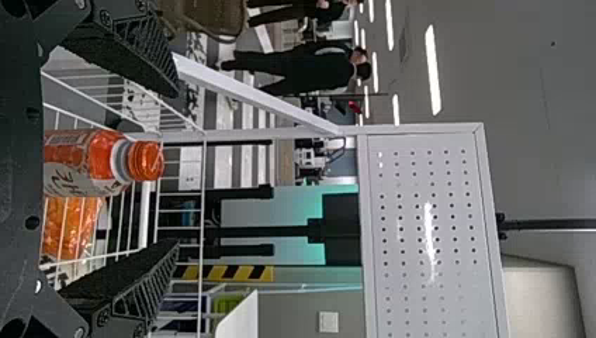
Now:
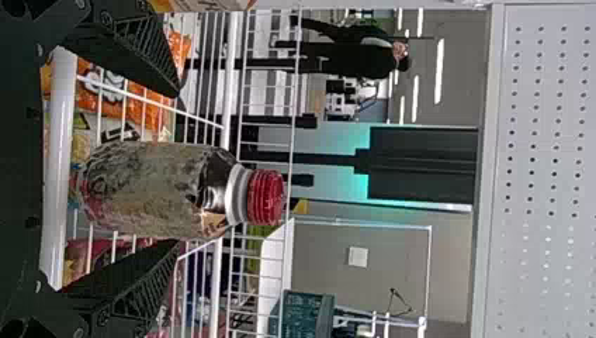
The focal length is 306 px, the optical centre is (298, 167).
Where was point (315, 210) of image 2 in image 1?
[281, 277]
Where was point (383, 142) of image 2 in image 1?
[334, 210]
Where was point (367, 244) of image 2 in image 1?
[337, 307]
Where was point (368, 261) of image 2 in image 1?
[340, 326]
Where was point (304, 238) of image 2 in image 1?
[271, 309]
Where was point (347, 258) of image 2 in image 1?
[318, 324]
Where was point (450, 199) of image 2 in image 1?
hidden
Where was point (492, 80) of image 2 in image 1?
[364, 197]
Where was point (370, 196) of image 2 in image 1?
[328, 263]
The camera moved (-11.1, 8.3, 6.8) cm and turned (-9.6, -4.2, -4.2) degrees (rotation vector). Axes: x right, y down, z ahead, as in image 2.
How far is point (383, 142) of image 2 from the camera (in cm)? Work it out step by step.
Match in image 1: (334, 210)
Lens distortion: small
With the camera's turn undone = (334, 210) rotated by (9.6, 4.2, 4.2) degrees = (355, 162)
Parallax in x = 355 - 383 = -28 px
Pixels from centre = 355 - 298 = 57 px
Depth = (focal length · move right - pixels from centre · move ahead) / parallax = (306 · (-11.1) - 57 · 6.8) / (-28) = (-3396.6 - 387.6) / (-28) = -3784.2 / (-28) = 135.2 cm
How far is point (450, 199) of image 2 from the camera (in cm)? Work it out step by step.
Match in image 1: hidden, so can't triangulate
Depth by eye ≈ 131.5 cm
